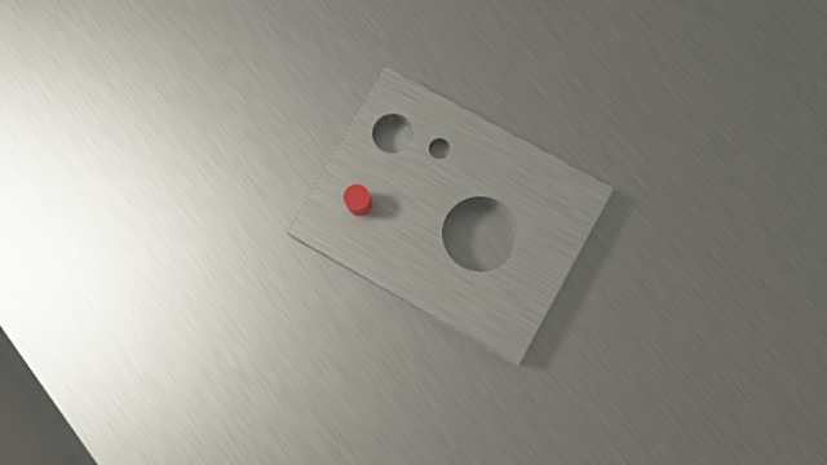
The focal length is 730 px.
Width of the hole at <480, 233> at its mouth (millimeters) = 35 millimeters
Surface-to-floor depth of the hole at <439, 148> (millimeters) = 10 millimeters
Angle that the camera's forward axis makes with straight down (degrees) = 9°
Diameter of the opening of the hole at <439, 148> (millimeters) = 10 millimeters
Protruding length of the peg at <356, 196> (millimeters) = 16 millimeters
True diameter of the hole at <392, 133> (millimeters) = 20 millimeters
